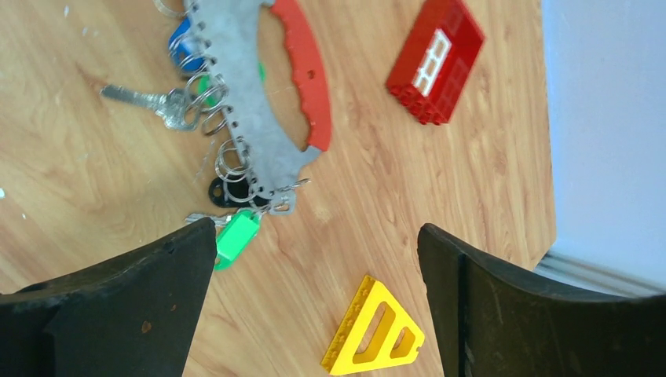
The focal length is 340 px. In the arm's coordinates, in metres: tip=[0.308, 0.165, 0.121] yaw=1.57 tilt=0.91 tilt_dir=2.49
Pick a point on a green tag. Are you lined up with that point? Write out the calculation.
Green tag: at (239, 232)
Where the gripper would land if it went straight down: (230, 190)
Error right in the picture: about 0.005 m
Error up in the picture: about -0.031 m
Picture right, in the arm's axes = (cos(yaw), sin(yaw)) = (cos(1.57), sin(1.57)) = (0.001, 1.000)
Picture up, in the arm's axes = (-sin(yaw), cos(yaw)) = (-1.000, 0.001)
Move = error right * picture right + error up * picture up = 0.005 * (0.001, 1.000) + (-0.031) * (-1.000, 0.001) = (0.031, 0.005) m
New position = tip + move = (0.308, 0.165) + (0.031, 0.005) = (0.339, 0.170) m
Distance to move = sqrt(0.031^2 + 0.005^2) = 0.031 m
Lined up (within 0.02 m)? 0.031 >= 0.02, so no
